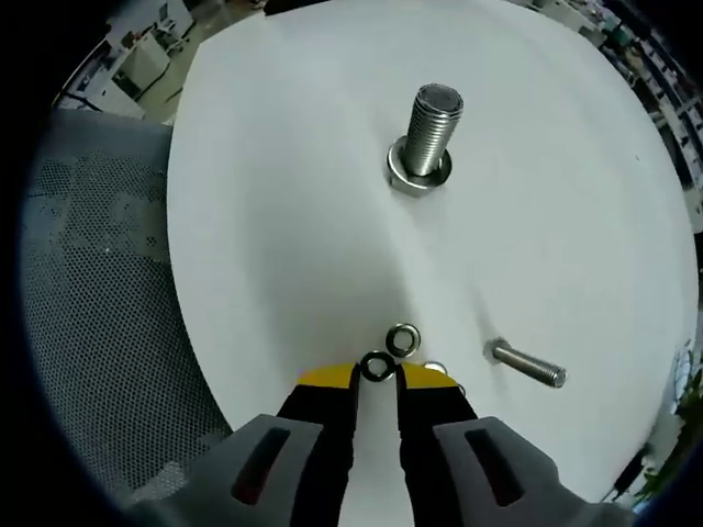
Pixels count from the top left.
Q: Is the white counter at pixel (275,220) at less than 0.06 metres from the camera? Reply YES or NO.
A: NO
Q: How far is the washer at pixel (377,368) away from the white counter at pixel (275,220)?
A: 105 millimetres
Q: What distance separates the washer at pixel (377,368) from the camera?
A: 122 millimetres
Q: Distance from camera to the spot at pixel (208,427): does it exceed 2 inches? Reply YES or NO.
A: YES
